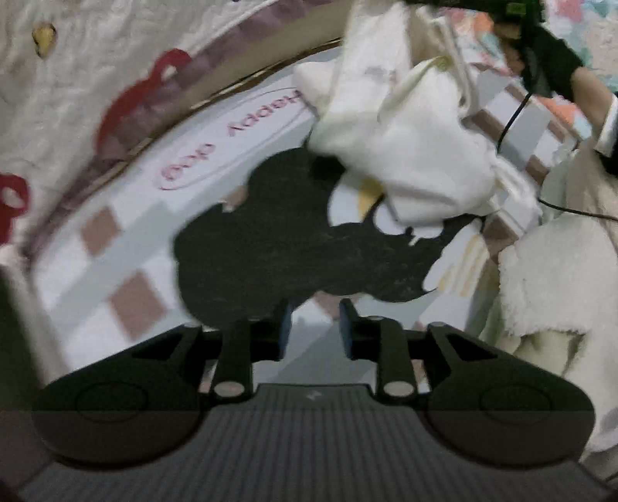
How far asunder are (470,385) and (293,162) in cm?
35.3

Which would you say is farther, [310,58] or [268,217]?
[310,58]

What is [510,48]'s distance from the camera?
0.721 feet

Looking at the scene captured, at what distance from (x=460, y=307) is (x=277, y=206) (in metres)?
0.254

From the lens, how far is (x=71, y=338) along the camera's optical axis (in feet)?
0.905

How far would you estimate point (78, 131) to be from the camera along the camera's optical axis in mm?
278

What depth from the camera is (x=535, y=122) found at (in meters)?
0.460

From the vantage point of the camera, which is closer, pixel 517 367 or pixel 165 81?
pixel 517 367

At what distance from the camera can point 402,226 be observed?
34.6 centimetres

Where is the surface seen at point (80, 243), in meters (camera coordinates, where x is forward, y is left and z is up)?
(0.325, 0.335, 0.005)

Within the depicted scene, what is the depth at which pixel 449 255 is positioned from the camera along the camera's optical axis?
0.334m

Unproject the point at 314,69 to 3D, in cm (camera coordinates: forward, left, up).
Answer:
(40.2, -0.3, 27.9)

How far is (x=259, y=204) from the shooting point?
1.153ft

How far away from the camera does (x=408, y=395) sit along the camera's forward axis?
0.060 m

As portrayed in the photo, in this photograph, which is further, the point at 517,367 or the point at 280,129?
the point at 280,129

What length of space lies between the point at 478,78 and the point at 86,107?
725mm

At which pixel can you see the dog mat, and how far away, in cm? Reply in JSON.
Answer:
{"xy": [270, 239], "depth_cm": 33.6}

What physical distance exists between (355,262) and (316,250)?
4.6cm
